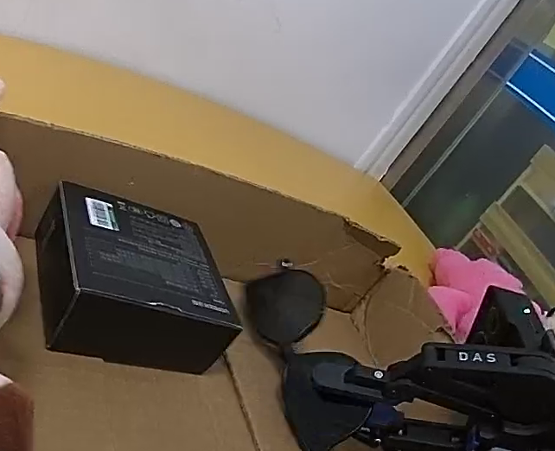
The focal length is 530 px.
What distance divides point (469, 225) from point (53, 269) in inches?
34.98

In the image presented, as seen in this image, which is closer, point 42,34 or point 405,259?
point 42,34

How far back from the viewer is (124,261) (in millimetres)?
271

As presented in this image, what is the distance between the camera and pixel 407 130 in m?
1.043

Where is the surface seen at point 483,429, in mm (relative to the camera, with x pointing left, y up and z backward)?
(-118, -103, -264)

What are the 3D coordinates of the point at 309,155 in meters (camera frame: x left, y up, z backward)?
(-0.057, 0.122, -0.911)

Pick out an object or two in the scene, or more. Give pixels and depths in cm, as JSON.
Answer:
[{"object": "black carton", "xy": [131, 276], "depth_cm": 26.5}, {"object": "pink plush", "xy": [468, 285], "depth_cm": 61.8}]

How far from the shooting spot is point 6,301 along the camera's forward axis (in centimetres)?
17.7

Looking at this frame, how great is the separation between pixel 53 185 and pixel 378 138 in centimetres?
81.6

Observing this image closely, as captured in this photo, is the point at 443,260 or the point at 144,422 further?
the point at 443,260

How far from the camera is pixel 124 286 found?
254mm

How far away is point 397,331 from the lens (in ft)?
1.437

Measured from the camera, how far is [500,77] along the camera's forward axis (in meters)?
0.983

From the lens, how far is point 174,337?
0.274 metres

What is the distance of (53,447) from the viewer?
202mm

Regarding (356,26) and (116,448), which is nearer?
(116,448)

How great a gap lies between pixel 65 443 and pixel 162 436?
5.3 centimetres

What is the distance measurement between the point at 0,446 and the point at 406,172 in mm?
1033
